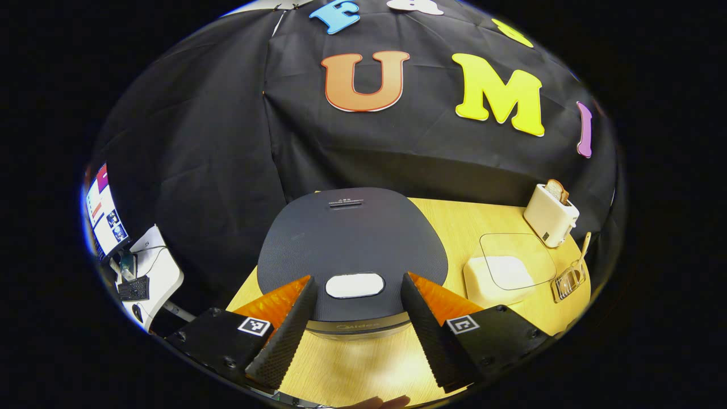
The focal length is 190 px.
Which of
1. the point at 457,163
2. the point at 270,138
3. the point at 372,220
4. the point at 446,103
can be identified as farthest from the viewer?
the point at 270,138

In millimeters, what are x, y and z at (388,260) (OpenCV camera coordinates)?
(25, 59, 165)

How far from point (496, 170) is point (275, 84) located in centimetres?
89.1

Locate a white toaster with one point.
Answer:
(551,213)

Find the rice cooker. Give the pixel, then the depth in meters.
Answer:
(352, 244), 0.186 meters

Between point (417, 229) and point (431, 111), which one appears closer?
point (417, 229)

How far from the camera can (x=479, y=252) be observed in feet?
1.045

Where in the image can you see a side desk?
(150, 275)

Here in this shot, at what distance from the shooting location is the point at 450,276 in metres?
0.321

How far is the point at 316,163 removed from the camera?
657 mm

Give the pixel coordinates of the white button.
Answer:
[355, 285]

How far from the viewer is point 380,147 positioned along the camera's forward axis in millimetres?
543

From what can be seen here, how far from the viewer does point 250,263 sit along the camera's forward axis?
738 mm

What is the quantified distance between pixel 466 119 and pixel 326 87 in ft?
1.520

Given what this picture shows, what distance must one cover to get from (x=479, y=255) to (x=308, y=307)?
0.376 metres

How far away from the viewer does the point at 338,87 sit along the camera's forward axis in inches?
18.27

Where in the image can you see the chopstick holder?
[568, 281]

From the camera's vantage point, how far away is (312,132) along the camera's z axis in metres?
0.569

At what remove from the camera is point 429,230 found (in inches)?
7.80

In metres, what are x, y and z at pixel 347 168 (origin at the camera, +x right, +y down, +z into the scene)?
(-0.052, -0.153, 0.624)

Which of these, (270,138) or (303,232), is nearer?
(303,232)

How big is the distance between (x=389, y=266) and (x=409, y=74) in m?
0.582
